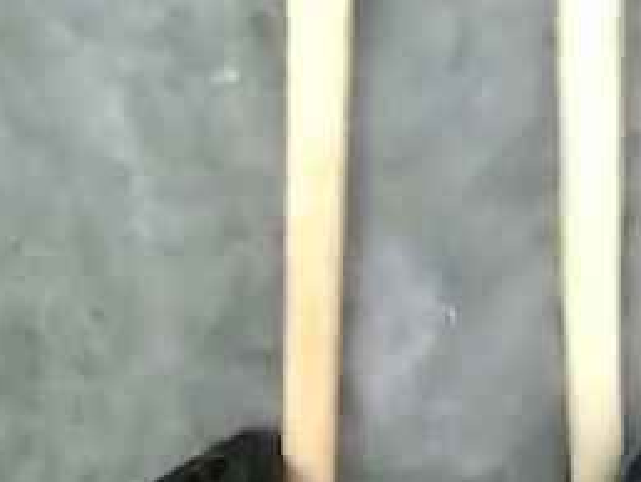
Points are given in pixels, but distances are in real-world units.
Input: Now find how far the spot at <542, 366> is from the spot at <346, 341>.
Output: approximately 2.7cm
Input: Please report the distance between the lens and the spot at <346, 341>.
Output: approximately 14.4cm
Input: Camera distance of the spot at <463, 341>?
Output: approximately 14.6cm
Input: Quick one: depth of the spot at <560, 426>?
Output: approximately 15.3cm
